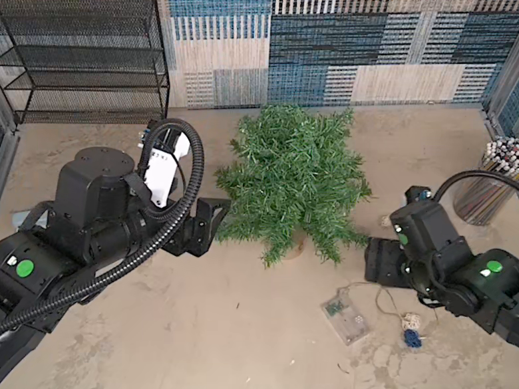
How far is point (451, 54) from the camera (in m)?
1.161
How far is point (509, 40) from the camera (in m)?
1.129
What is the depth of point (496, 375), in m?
0.842
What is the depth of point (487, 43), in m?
1.141
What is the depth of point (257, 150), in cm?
74.1
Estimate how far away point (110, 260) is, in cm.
51.3
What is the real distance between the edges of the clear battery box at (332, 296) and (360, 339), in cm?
8.5
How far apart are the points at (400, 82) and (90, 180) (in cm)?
96.6
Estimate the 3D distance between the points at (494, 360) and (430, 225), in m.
0.421
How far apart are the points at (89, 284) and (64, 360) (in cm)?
47.9
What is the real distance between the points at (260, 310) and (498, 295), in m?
0.470
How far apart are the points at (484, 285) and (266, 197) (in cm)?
31.7
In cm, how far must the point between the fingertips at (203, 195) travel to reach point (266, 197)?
12.9
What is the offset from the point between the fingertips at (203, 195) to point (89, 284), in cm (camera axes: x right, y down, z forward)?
-9.5, 7.0, -19.2
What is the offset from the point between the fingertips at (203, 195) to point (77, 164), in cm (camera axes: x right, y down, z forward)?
-10.5, -4.2, -19.6
